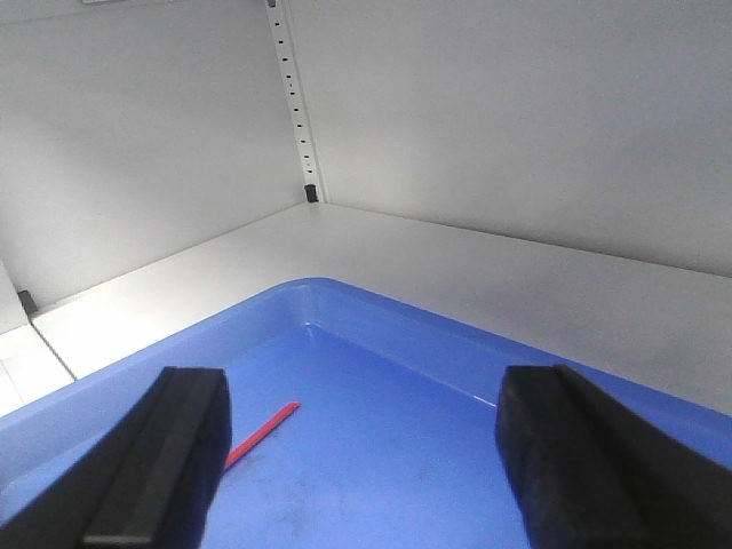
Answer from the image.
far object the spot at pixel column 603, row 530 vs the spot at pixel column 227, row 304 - The spot at pixel column 227, row 304
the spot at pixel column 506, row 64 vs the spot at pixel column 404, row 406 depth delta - 14.1 cm
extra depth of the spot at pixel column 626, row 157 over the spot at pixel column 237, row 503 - 13.9 cm
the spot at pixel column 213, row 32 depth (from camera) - 62.1 cm
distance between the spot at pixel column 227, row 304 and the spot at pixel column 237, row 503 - 23.7 cm
